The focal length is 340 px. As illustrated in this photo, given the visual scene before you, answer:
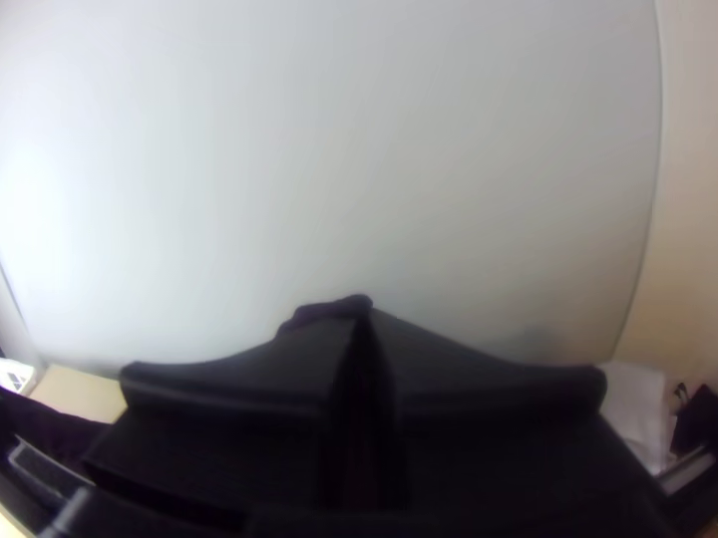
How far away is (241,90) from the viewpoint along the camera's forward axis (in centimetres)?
43.8

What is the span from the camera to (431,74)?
0.431 metres

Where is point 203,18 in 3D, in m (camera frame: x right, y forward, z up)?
(-0.248, 0.385, 0.380)

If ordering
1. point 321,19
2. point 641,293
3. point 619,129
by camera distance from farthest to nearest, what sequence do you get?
1. point 641,293
2. point 619,129
3. point 321,19

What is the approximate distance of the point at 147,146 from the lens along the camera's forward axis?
18.53 inches

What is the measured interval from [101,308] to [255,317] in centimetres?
41.2

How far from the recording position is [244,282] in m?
0.585

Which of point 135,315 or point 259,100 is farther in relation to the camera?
point 135,315

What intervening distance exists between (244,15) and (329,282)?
460 mm

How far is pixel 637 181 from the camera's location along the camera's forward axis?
0.506m

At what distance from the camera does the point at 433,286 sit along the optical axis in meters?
0.592

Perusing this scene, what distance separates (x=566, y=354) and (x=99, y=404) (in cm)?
107.2

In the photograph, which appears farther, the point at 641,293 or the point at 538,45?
the point at 641,293

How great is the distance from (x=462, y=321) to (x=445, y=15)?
533 mm

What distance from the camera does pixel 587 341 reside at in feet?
2.254

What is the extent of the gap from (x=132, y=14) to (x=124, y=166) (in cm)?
28.2

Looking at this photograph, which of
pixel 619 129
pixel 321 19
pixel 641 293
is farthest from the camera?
pixel 641 293

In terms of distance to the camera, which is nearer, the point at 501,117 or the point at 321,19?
the point at 321,19

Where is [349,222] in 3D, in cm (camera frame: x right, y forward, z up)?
(-1.5, 53.5, 7.3)

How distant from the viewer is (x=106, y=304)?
629 millimetres

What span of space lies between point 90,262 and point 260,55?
0.565 meters

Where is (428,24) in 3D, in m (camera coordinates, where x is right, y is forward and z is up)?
(0.100, 0.395, 0.351)

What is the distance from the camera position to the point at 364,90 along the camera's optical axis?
0.443 m
